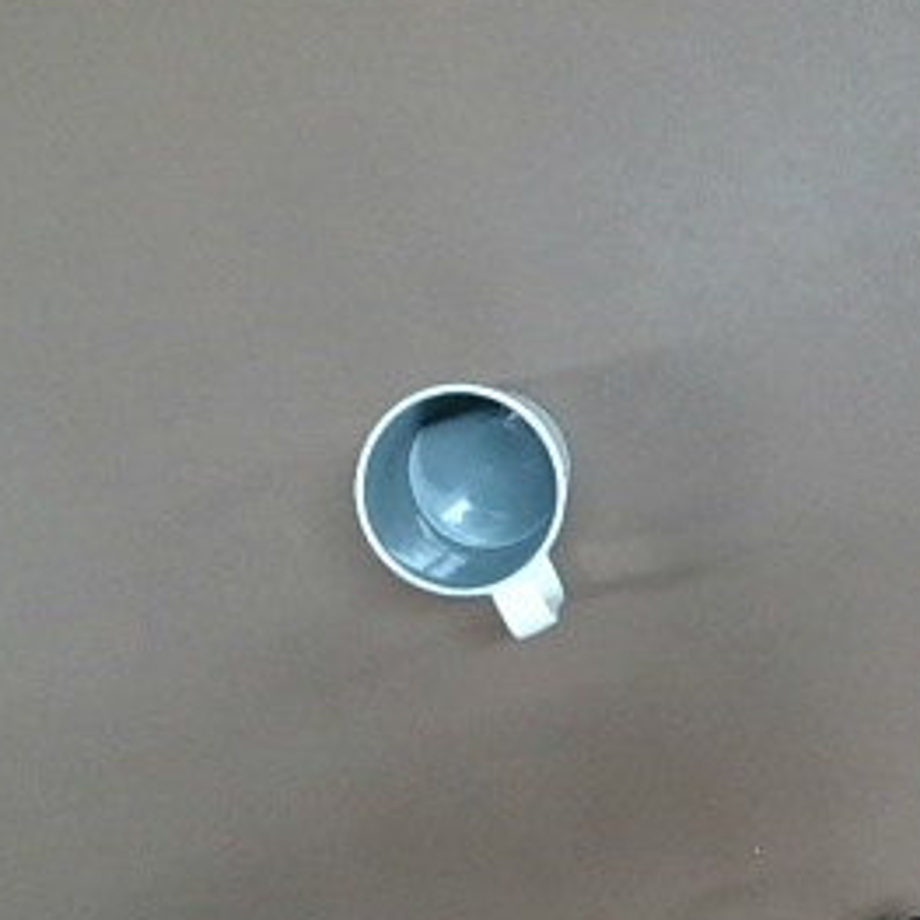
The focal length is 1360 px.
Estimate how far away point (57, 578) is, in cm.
63.4
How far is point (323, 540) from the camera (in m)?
0.629
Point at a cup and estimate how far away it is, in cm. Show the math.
Pixel: (466, 466)
Opposite edges: (359, 503), (562, 516)
Apparent span = √((562 − 359)² + (516 − 503)²) = 203 px
Real span ≈ 9.2 cm
Distance = focal length × real span ÷ apparent span = 1360 × 9.2 ÷ 203 = 61.6 cm
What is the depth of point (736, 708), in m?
0.634
